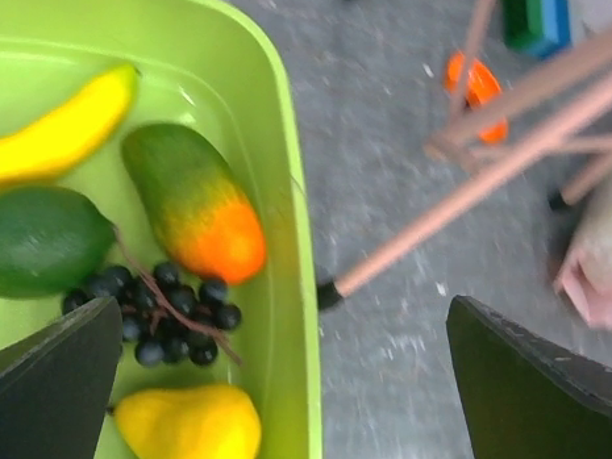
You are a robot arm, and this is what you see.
Please determine how far apart the spot at pixel (227, 67) and the spot at pixel (352, 336) are. Report lengths in meters. Use a full sentence.
Answer: A string stretched from the spot at pixel (227, 67) to the spot at pixel (352, 336) would measure 0.215 meters.
How far from the camera would you say the spot at pixel (213, 258) is in meters? Use a full sentence.
Answer: The distance between the lens and the spot at pixel (213, 258) is 0.346 meters.
Between the spot at pixel (180, 155) and the spot at pixel (191, 267), how far is it in meters? Use a full sentence.
Answer: From the spot at pixel (191, 267) to the spot at pixel (180, 155) it is 0.069 meters.
Checking: how far is the spot at pixel (191, 267) from my camera right now in meters? Use a full sentence.
Answer: The spot at pixel (191, 267) sits 0.350 meters from the camera.
what is distance of the spot at pixel (227, 67) to the camera
Report lengths in meters. Use a full sentence.
Answer: From where the picture was taken, the spot at pixel (227, 67) is about 0.391 meters away.
